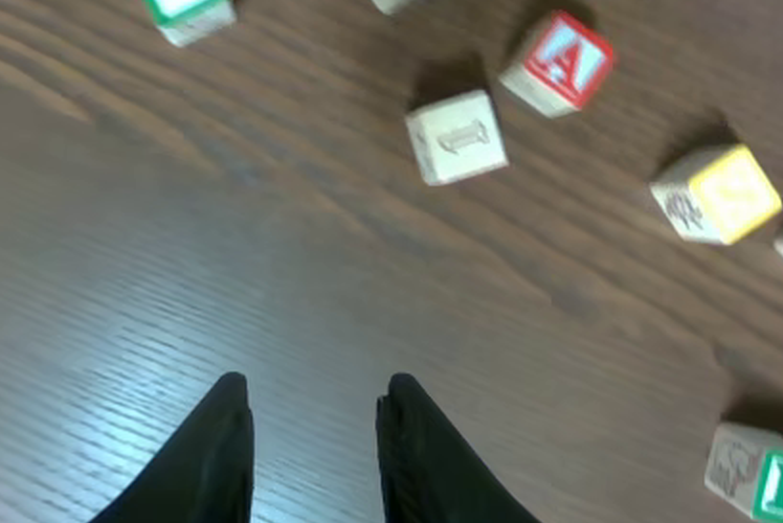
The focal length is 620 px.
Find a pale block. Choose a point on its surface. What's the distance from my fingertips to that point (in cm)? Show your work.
Where the fingertips would meet: at (304, 411), depth: about 9.5 cm
Pale block: at (452, 125), depth: about 24.9 cm
Forward = object depth - fingertip depth = 24.9 - 9.5 = 15.4 cm
Right of the fingertips: about 5.8 cm
Down from the fingertips: about -6.0 cm
Straight-line distance = sqrt(forward^2 + right^2 + down^2) = sqrt(15.4^2 + 5.8^2 + (-6.0)^2) = 17.5 cm
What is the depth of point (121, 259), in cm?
27.6
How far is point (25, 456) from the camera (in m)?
0.275
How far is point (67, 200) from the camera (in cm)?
27.5
